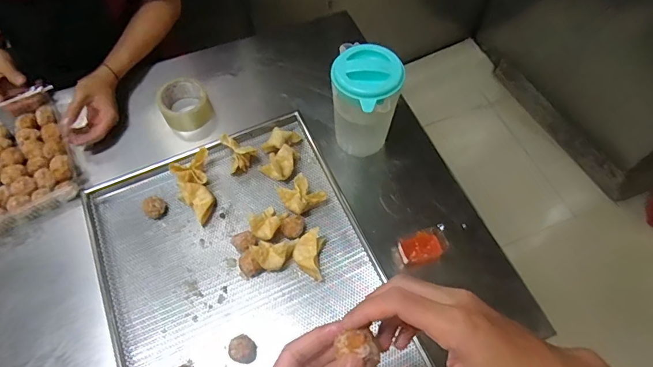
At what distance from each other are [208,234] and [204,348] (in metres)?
0.187

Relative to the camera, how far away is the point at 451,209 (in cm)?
76.7

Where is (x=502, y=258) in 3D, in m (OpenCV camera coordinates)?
(0.303, 0.130, 0.730)

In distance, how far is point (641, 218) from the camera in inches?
79.35

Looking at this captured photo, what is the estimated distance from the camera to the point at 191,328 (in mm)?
659

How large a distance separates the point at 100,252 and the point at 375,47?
577 mm

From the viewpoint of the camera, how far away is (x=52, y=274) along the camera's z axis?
0.702 m

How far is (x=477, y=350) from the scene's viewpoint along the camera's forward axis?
0.295 m

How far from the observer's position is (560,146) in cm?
198.8

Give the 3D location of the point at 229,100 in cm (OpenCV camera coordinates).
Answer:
(-21.0, -18.0, 91.9)

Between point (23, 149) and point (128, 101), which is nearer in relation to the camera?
point (23, 149)

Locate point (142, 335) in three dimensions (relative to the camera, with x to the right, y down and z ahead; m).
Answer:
(-0.280, 0.231, 0.643)

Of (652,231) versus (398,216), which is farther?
(652,231)

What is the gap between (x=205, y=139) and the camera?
90.6 cm

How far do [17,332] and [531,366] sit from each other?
2.415 ft

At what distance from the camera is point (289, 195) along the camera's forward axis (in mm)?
724

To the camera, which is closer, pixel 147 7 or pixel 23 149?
pixel 23 149

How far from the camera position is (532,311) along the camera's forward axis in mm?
693

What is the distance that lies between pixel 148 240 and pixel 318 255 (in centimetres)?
29.7

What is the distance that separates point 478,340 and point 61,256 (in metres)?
0.697

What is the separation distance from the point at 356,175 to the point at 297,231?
0.551ft

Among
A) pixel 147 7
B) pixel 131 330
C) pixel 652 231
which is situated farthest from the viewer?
pixel 652 231

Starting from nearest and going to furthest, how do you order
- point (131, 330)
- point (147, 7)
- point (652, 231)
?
point (131, 330) < point (147, 7) < point (652, 231)
